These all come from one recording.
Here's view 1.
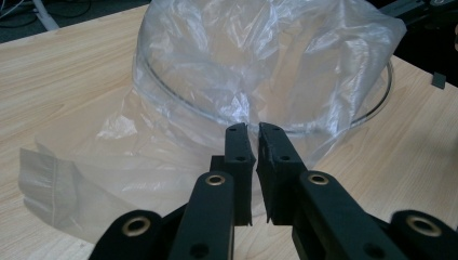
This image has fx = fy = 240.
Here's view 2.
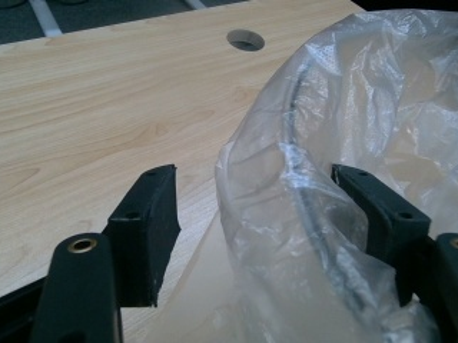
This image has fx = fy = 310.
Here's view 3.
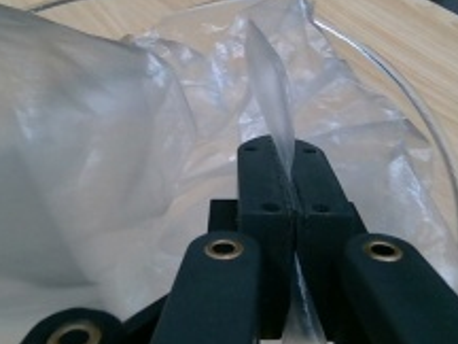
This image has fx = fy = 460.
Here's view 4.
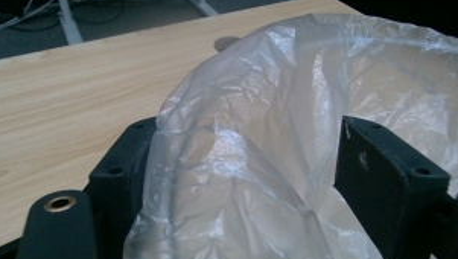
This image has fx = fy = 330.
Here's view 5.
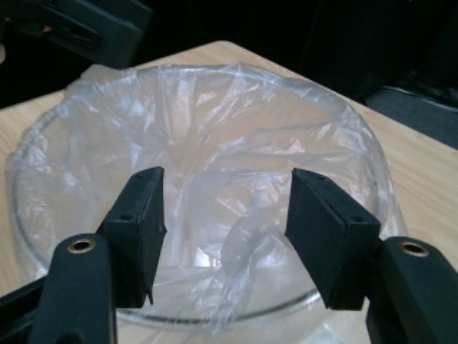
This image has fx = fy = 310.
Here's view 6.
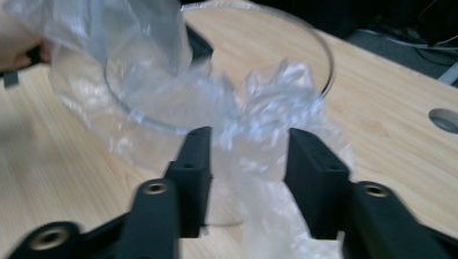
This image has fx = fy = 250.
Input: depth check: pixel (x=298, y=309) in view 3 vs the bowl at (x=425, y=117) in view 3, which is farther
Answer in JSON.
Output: {"estimate": "bowl at (x=425, y=117) in view 3"}
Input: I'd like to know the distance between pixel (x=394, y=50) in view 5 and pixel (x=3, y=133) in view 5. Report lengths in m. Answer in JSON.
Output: {"estimate_m": 1.757}
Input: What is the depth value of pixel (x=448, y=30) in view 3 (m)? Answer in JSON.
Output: {"estimate_m": 0.403}
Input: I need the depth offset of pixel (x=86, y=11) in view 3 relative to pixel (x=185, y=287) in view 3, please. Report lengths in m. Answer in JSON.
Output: {"estimate_m": 0.362}
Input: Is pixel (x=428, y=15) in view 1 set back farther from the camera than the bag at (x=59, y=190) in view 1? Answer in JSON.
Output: {"estimate": false}
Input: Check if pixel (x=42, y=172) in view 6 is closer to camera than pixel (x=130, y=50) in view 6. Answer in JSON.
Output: {"estimate": false}
